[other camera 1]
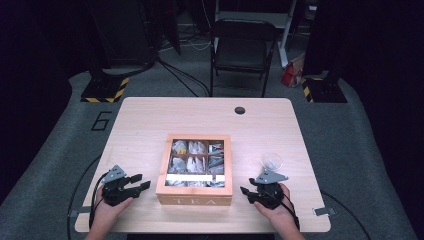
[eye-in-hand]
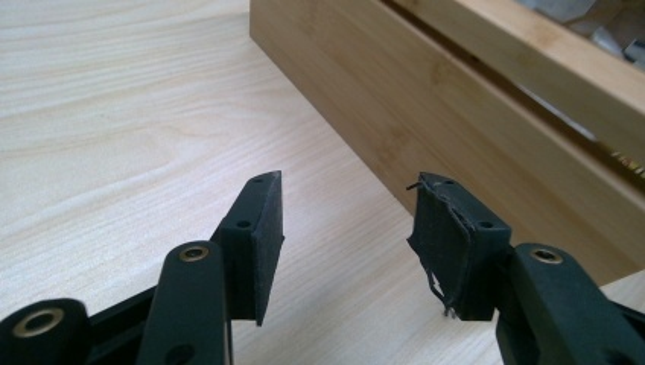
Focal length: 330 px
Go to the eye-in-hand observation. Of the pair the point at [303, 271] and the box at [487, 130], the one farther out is the point at [303, 271].
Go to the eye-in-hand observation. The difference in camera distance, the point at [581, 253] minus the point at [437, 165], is -35 millimetres.
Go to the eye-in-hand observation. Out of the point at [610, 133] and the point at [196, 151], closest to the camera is the point at [610, 133].
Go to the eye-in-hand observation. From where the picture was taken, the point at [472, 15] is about 105 millimetres away.
